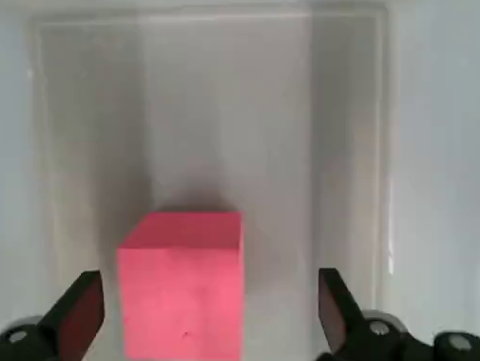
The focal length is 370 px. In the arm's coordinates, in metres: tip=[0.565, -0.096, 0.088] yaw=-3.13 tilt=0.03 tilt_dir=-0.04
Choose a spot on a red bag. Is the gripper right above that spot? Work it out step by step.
Red bag: pixel (182, 283)
Where the gripper would land: (216, 258)
Gap right in the picture ≈ -0.016 m
Gap up in the picture ≈ -0.013 m
Picture right, in the arm's axes = (cos(yaw), sin(yaw)) = (cos(-3.13), sin(-3.13)) = (-1.000, -0.012)
Picture up, in the arm's axes = (-sin(yaw), cos(yaw)) = (0.012, -1.000)
Move = gap right × picture right + gap up × picture up = -0.016 × (-1.000, -0.012) + (-0.013) × (0.012, -1.000) = (0.016, 0.013) m
Target = tip + move = (0.565, -0.096) + (0.016, 0.013) = (0.581, -0.083) m
Distance to move = √(0.016² + 0.013²) = 0.021 m
Lined up (within 0.02 m)? 0.021 ≥ 0.02, so no
